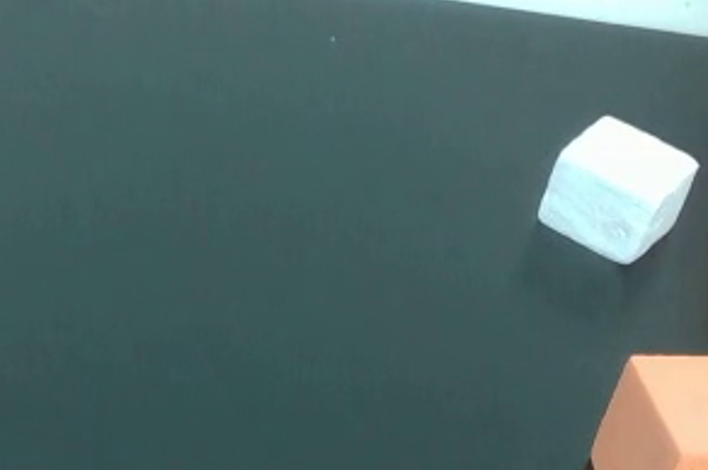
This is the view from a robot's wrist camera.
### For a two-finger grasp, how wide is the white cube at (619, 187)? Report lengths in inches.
Around 1.7 inches, I'd say.

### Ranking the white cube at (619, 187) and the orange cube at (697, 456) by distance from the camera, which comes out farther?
The white cube is the more distant one.

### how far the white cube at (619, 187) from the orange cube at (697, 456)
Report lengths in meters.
It comes to 0.137 meters.

